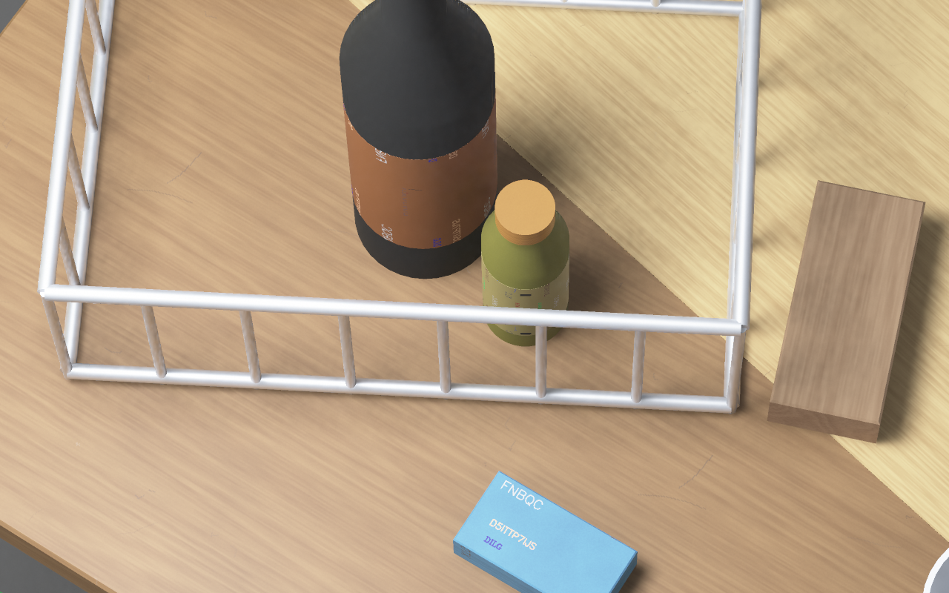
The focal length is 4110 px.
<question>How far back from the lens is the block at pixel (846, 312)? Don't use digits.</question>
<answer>Two hundred twelve centimetres</answer>
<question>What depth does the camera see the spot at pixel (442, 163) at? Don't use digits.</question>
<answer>Two hundred three centimetres</answer>
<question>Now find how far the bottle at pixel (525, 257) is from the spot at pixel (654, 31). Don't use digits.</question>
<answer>Twenty-two centimetres</answer>
